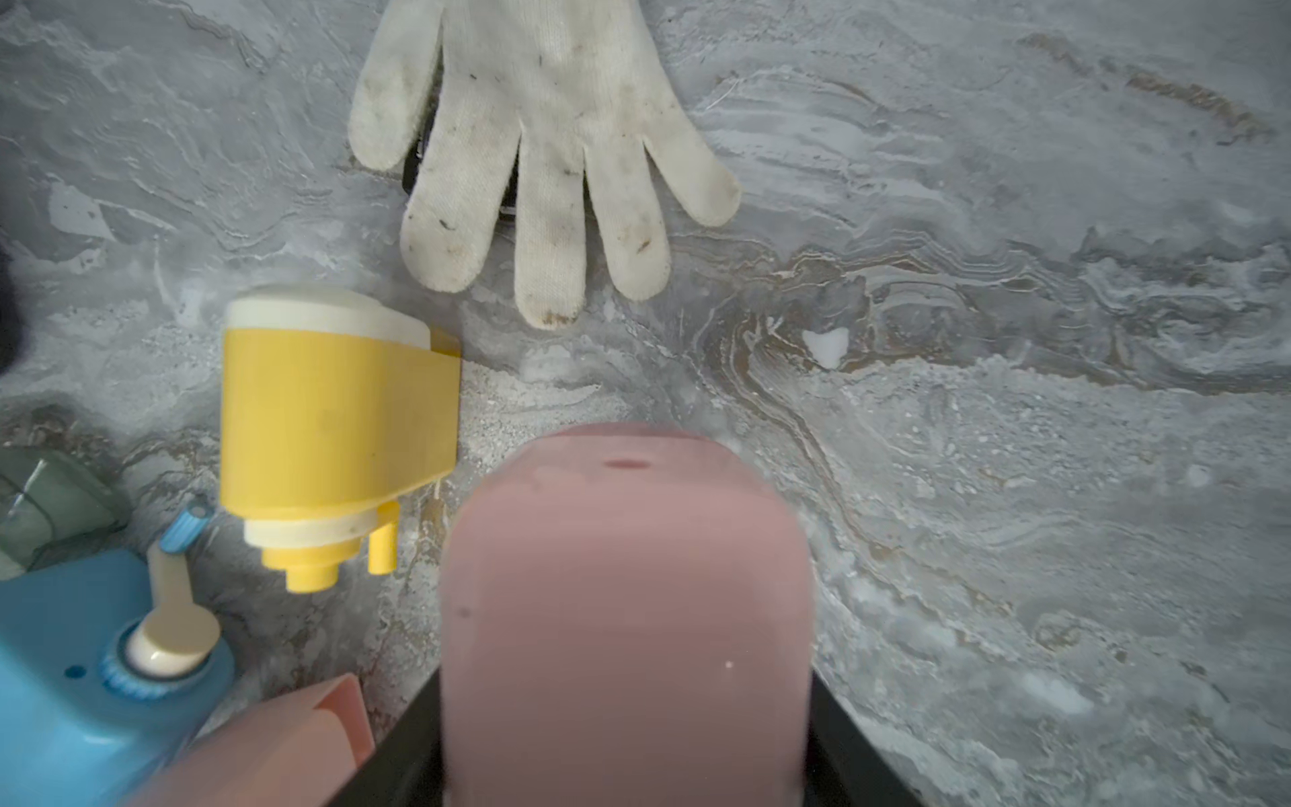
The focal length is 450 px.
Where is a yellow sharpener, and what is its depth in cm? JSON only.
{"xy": [343, 379], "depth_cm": 13.0}
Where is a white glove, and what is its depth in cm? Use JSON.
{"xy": [558, 88], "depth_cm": 18.2}
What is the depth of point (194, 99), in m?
0.212
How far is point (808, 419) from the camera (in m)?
0.212
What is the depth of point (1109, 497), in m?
0.214
